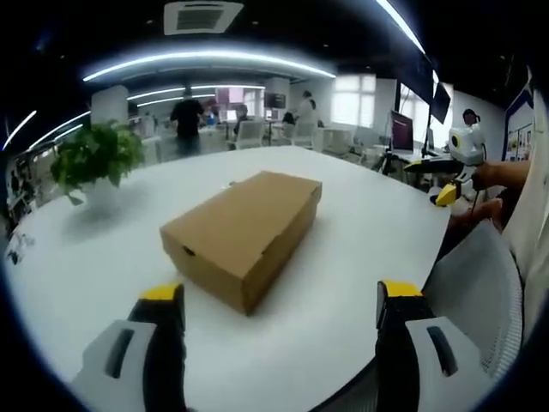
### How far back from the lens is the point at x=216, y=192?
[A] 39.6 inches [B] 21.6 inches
[B] 21.6 inches

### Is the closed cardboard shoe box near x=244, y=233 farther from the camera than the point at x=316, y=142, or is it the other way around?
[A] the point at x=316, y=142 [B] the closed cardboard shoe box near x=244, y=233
[A] the point at x=316, y=142

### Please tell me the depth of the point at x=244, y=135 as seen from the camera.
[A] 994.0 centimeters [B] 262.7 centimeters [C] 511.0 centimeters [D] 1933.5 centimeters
[B] 262.7 centimeters

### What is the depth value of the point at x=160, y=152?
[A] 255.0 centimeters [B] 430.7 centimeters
[A] 255.0 centimeters

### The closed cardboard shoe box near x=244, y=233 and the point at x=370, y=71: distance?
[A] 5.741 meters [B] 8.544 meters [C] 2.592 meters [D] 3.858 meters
[A] 5.741 meters

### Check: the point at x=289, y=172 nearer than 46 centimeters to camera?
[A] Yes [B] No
[B] No

